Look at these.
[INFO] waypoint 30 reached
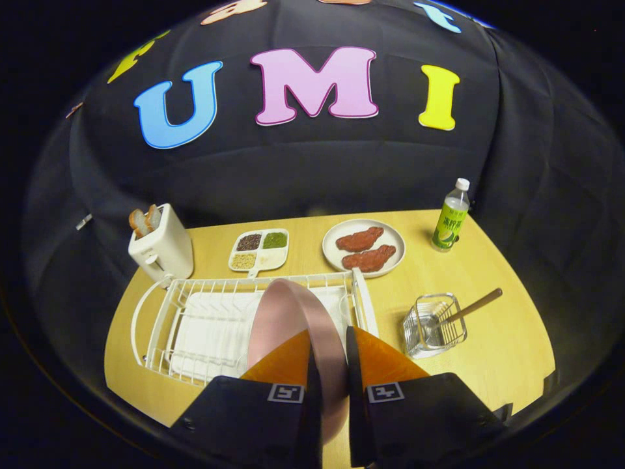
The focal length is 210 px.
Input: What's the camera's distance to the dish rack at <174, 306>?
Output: Roughly 399 mm from the viewpoint.
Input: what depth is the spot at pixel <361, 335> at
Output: 117 mm from the camera.
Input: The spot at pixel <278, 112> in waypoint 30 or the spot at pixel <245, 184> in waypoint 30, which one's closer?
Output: The spot at pixel <278, 112> in waypoint 30, by the look of it.
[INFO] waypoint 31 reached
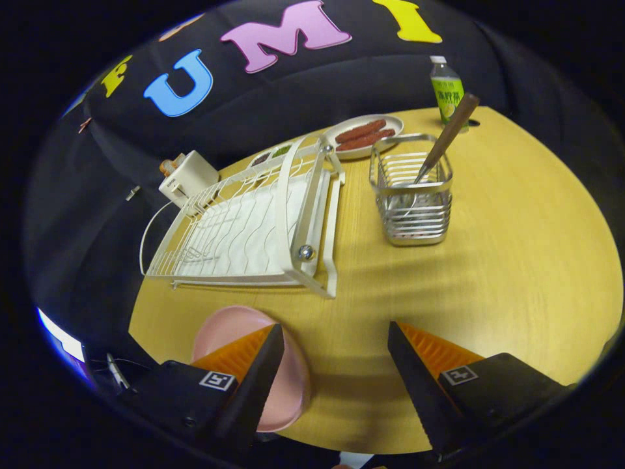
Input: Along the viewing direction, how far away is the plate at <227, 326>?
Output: Close to 261 mm.
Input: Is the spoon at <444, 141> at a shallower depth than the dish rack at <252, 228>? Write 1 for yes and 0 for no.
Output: 1
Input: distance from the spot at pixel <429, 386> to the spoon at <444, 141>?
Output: It comes to 203 mm.
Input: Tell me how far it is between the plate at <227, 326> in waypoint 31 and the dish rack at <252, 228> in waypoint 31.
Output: Roughly 201 mm in a straight line.
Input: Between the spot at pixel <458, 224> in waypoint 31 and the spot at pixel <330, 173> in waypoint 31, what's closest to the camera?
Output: The nearer one is the spot at pixel <458, 224> in waypoint 31.
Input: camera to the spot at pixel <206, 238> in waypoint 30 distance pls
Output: Close to 625 mm.
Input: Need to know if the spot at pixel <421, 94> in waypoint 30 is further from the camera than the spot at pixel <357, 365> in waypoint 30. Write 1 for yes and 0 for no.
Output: 1
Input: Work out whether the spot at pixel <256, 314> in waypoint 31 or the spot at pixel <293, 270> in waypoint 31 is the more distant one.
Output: It's the spot at pixel <256, 314> in waypoint 31.
